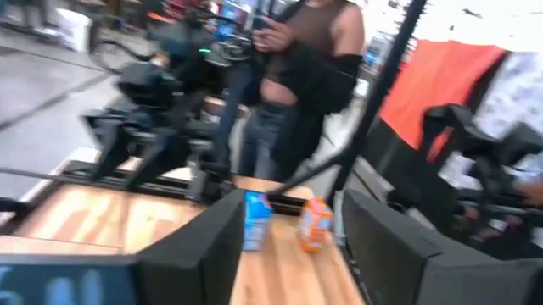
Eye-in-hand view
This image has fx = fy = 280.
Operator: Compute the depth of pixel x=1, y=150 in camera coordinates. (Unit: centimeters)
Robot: 203.1 centimeters
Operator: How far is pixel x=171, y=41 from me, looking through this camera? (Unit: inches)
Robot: 13.6 inches
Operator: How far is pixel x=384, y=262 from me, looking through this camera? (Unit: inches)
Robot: 3.0 inches
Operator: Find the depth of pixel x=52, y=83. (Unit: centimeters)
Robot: 342.0 centimeters
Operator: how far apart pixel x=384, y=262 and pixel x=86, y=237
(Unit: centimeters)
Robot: 65.9 centimeters
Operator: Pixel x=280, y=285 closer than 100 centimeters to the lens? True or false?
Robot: true
